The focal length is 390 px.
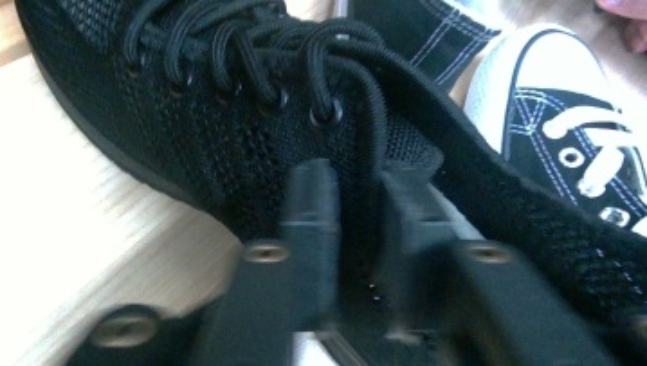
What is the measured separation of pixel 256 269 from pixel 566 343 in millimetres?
47

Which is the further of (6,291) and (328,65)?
(6,291)

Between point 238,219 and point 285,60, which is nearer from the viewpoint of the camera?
point 285,60

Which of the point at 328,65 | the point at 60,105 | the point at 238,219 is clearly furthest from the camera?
the point at 60,105

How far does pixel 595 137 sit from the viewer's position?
0.180 meters

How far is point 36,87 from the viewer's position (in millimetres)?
185

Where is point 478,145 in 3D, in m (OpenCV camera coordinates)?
(0.043, -0.010, 0.108)

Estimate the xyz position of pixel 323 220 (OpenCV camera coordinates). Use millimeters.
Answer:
(0, 8, 80)

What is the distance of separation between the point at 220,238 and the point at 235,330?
13.6cm

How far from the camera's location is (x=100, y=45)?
0.490 ft

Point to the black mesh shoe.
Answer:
(233, 136)

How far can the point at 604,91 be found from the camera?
0.203 meters

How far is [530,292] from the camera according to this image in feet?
0.205

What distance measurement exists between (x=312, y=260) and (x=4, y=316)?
0.513ft

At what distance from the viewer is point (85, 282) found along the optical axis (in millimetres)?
166

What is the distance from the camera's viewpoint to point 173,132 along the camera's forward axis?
144 millimetres

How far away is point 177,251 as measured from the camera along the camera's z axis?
0.178 meters

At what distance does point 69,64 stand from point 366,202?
140 mm
